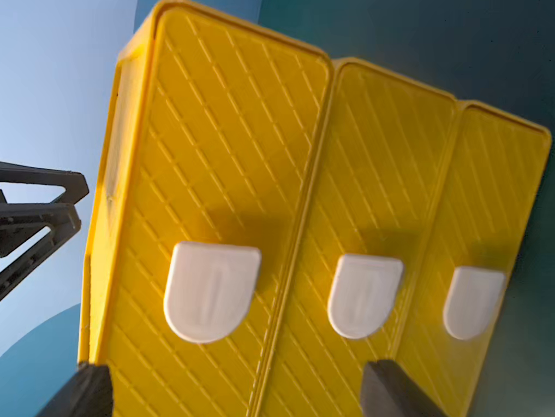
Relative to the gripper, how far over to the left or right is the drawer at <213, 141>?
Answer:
Left: 10 millimeters
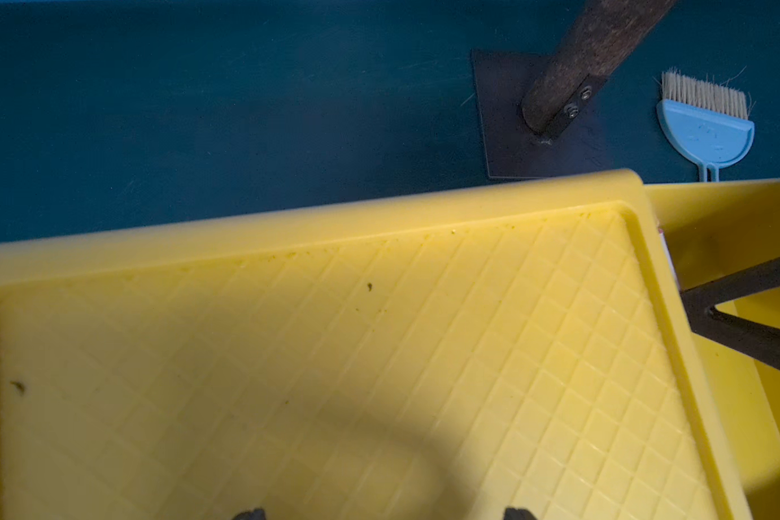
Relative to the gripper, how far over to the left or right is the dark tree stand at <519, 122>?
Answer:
Right: 137 millimeters
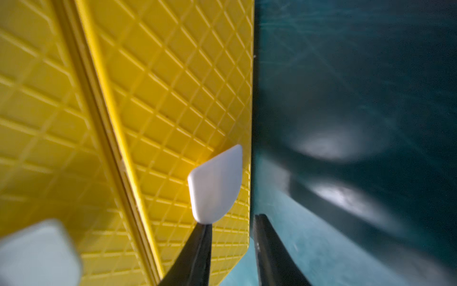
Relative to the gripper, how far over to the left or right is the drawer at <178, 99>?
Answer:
Left: 27 millimeters
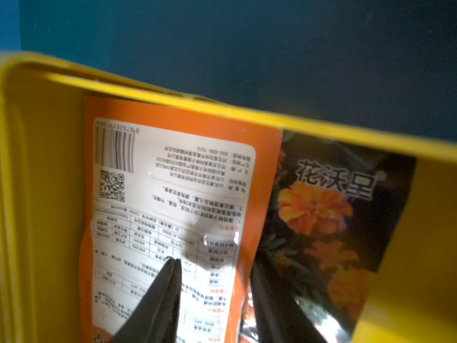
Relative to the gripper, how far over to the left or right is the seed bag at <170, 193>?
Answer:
Left: 24 millimeters
